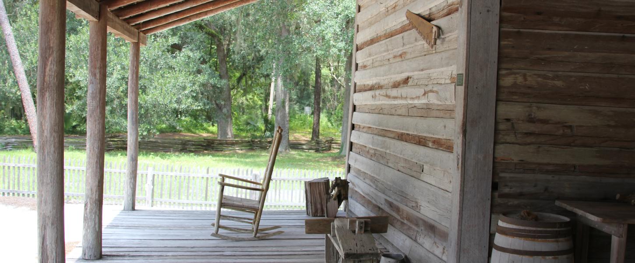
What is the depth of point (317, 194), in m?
4.69
